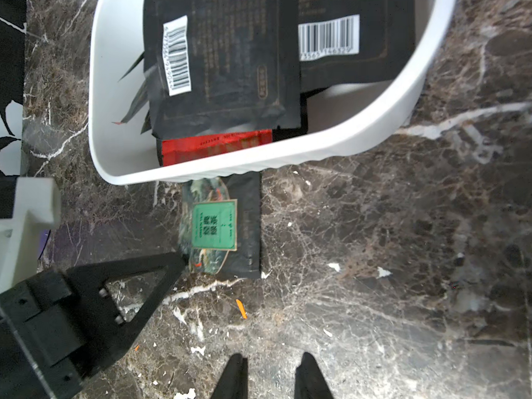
Input: From this vantage point, how far off is the barcode-labelled sachet at pixel 326,38? I need it in inches. Roughly is fine.
Output: 5 in
Input: What's the biggest dimension of the barcode-labelled sachet at pixel 326,38? I need it in inches. Roughly is fine.
Output: 1 in
Input: Does the barcode-labelled sachet at pixel 326,38 measure wider than 1 in across?
Output: No
